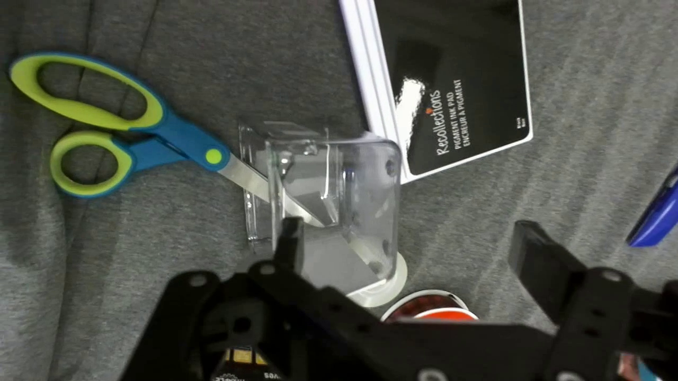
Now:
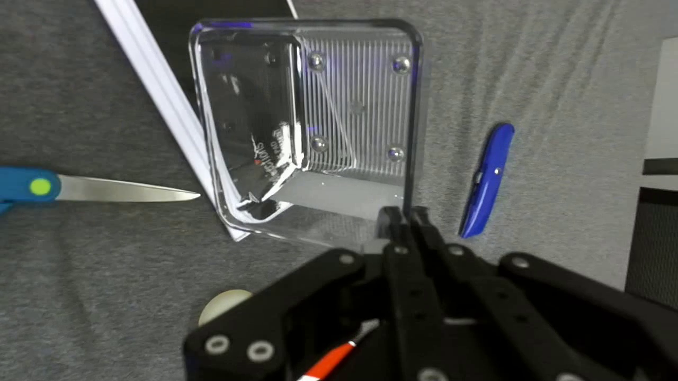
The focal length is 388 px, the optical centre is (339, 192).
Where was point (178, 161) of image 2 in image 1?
[355, 96]
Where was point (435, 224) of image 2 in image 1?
[601, 222]
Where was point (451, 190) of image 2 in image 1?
[633, 188]
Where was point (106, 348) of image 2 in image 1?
[256, 259]
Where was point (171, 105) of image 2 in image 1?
[366, 35]
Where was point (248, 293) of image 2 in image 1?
[388, 244]
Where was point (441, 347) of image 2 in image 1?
on the gripper
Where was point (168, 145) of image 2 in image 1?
[351, 78]
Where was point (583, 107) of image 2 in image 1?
out of view
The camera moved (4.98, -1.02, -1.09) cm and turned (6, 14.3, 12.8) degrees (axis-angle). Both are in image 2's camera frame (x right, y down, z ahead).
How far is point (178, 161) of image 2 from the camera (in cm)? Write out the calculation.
Match in image 1: (355, 96)
Lens distortion: small
Corrected for the turn = (355, 96) rotated by (-6, -14.3, -12.8) degrees = (241, 146)
Disparity in x = 241 - 178 = 63 px
Pixels from centre = 241 - 339 = -98 px
Depth = (focal length · move right - pixels from centre · move ahead) / disparity = (388 · 4.98 - (-98) · (-1.09)) / 63 = (1932.24 - 106.82) / 63 = 1825.42 / 63 = 29.0 cm
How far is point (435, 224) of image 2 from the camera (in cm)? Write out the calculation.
Match in image 1: (601, 222)
Lens distortion: small
Corrected for the turn = (601, 222) rotated by (-6, -14.3, -12.8) degrees = (484, 215)
Disparity in x = 484 - 435 = 49 px
Pixels from centre = 484 - 339 = 145 px
Depth = (focal length · move right - pixels from centre · move ahead) / disparity = (388 · 4.98 - 145 · (-1.09)) / 49 = (1932.24 - (-158.05)) / 49 = 2090.29 / 49 = 42.7 cm
